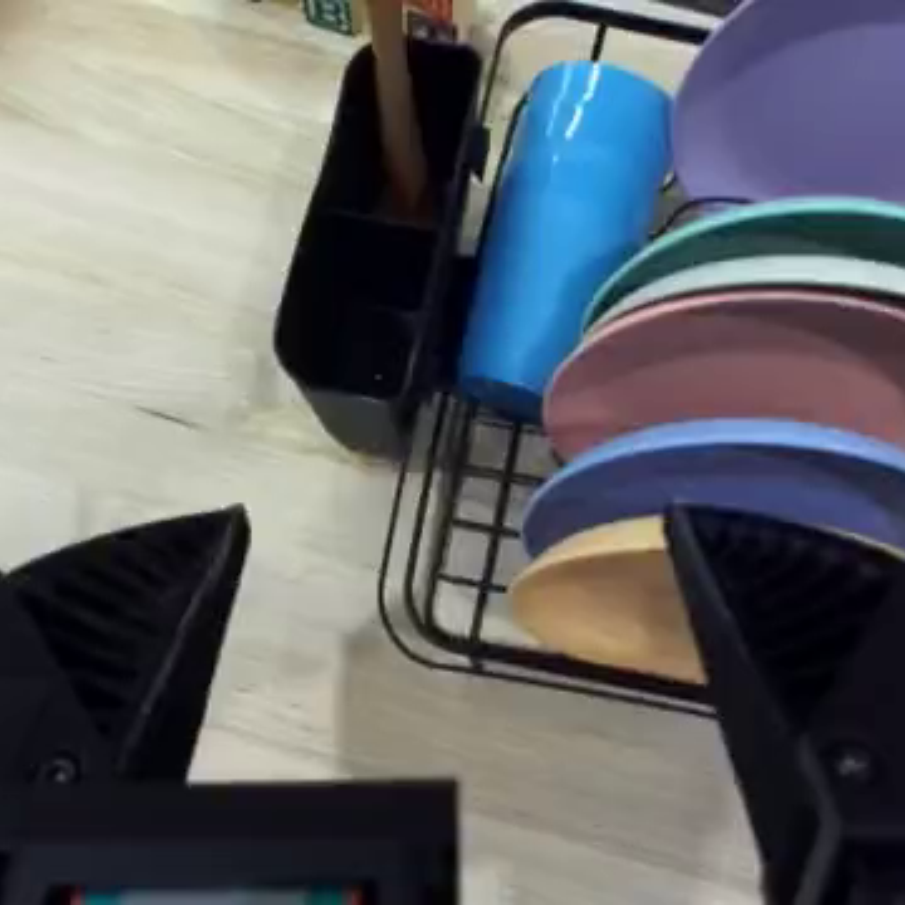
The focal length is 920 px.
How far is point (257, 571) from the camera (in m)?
0.440
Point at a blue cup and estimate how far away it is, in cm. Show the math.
Location: (586, 172)
Opposite edges: (510, 413), (616, 69)
Span in pixels = sqrt((616 - 510)^2 + (413 - 69)^2) = 360 px
Real span: about 15.9 cm
Depth = focal length * real span / span in pixels = 920 * 15.9 / 360 = 40.6 cm
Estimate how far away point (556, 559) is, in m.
0.317
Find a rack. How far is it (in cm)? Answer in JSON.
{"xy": [478, 461], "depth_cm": 45.5}
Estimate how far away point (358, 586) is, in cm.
43.9
